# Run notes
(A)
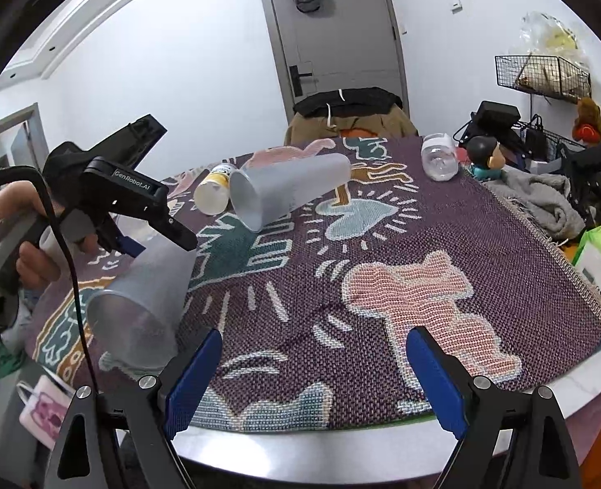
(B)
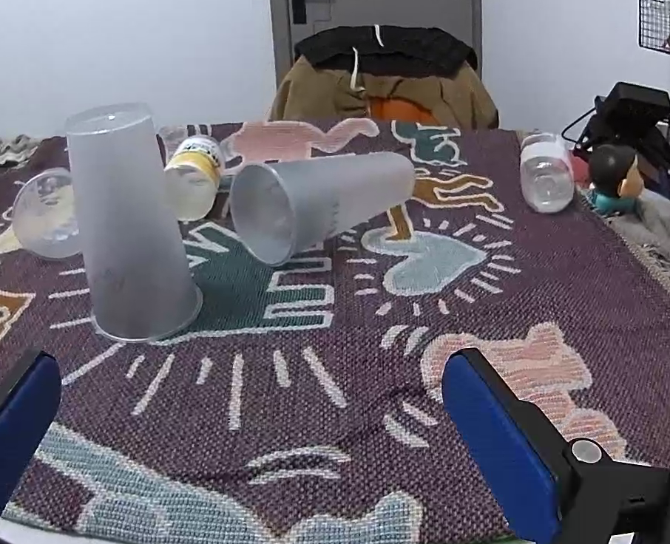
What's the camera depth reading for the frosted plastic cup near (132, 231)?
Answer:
approximately 26.2 centimetres
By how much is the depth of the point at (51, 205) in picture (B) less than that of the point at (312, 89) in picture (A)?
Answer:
117.9 centimetres
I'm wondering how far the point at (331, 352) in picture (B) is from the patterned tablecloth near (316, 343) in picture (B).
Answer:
approximately 1.3 centimetres
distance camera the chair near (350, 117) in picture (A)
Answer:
approximately 103.8 centimetres
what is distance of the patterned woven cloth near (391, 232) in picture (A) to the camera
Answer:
approximately 27.1 centimetres
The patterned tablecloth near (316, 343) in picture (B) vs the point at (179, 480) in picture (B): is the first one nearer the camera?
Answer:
no
